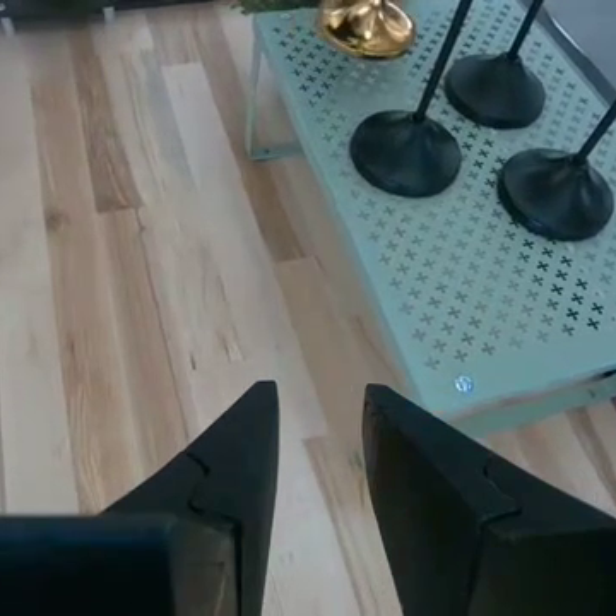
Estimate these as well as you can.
Would advancing the gripper 12 centimetres along its pointing direction leave the fingertips short of the point level with the polished stem at 598,136? Write 1 for yes and 0 for no.
1

Toward which side of the frame must the polished stem at 598,136 be moved to get to the gold holder at 365,26? Say left or right.
left

To be placed on the gold holder at 365,26, does the polished stem at 598,136 have to go down or up in the frame?
up

